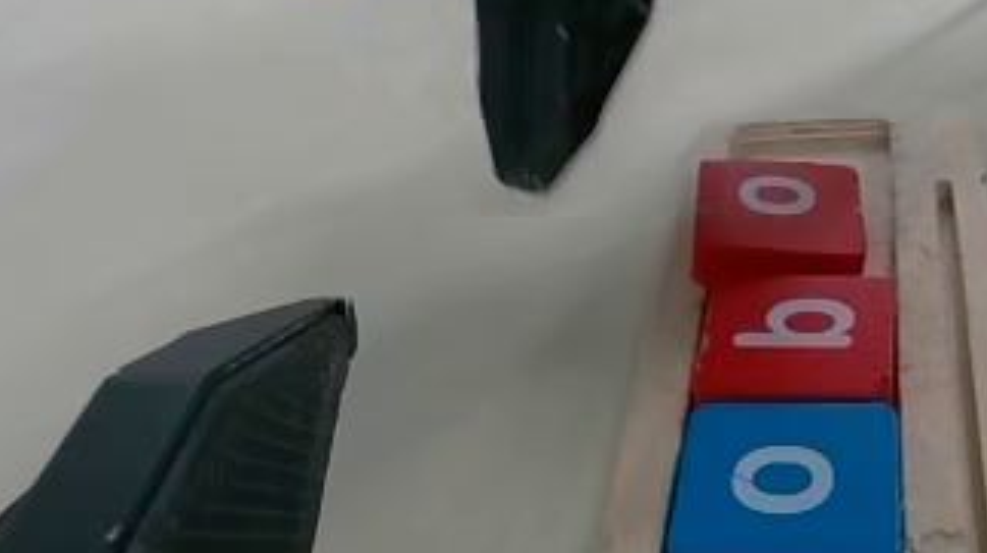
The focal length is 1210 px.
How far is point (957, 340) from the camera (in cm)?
18.6
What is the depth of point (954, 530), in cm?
15.2
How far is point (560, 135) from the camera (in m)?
0.204
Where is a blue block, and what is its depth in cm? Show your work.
Pixel: (780, 481)
Edge pixels: (676, 487), (899, 487)
Size in the image = 899 - 676 = 223 px
True size ≈ 2.9 cm
Distance from the camera = focal length · true size / size in the image = 1210 · 2.9 / 223 = 15.7 cm
